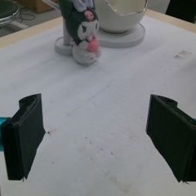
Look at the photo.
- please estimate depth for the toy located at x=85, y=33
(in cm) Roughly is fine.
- 31 cm
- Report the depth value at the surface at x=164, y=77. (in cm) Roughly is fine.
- 36 cm
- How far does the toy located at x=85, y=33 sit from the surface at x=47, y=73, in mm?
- 101 mm
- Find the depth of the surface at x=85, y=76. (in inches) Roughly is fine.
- 13 in
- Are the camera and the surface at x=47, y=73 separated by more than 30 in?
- No
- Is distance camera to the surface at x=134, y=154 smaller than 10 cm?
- No
